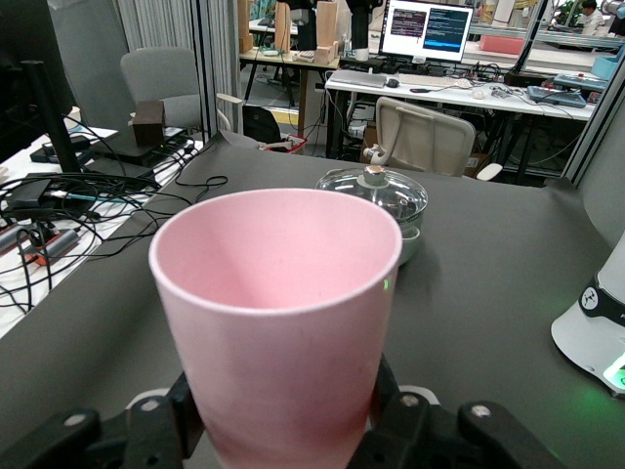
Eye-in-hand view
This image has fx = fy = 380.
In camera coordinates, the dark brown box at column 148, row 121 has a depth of 1112 mm.
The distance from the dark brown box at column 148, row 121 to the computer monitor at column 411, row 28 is 1878 mm.
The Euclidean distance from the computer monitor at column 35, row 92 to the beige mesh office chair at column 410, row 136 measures 1226 mm.
